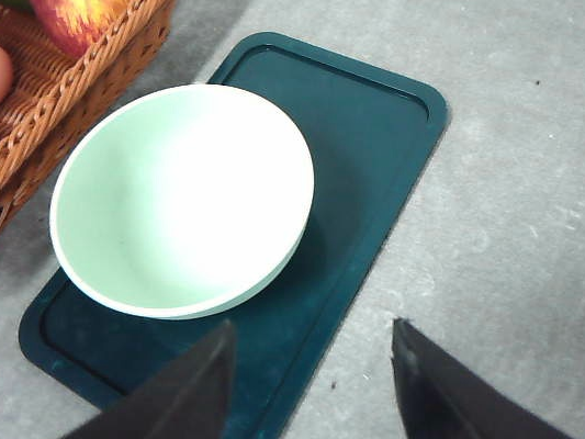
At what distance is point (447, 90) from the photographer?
0.334m

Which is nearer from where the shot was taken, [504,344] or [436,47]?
[504,344]

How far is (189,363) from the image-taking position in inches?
3.96

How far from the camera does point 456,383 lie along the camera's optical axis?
90mm

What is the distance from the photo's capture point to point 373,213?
29.6cm

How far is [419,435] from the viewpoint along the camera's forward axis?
99 mm

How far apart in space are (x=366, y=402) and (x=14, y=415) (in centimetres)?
18.7

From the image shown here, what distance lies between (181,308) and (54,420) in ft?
0.360

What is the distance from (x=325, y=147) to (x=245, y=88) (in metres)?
0.077

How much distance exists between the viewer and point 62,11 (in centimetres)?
31.6

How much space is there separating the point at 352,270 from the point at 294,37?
0.628 feet

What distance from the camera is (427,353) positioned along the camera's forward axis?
0.103 m

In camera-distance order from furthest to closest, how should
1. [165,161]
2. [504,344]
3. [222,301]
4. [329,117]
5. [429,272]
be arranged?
[329,117] → [165,161] → [429,272] → [504,344] → [222,301]

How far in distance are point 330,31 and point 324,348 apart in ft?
0.770

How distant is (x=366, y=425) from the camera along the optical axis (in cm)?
25.0

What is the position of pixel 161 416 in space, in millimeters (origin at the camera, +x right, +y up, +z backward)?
(-21, -32, -81)

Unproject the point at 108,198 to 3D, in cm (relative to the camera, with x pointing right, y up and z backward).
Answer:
(-10.3, 1.2, -28.2)

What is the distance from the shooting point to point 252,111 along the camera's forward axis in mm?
275

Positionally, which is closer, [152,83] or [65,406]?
[65,406]

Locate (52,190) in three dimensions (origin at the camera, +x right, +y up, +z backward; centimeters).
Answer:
(-15.9, 1.9, -33.7)

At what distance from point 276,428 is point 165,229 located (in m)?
0.128

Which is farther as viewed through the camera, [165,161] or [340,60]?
[340,60]

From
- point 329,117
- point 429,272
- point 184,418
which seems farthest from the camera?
point 329,117
